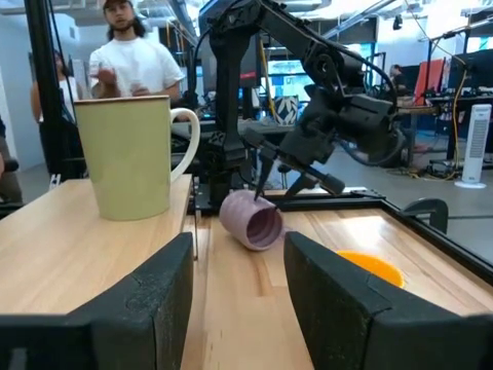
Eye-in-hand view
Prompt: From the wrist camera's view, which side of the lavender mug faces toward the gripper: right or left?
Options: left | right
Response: left

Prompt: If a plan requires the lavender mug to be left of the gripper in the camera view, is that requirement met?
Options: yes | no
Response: no

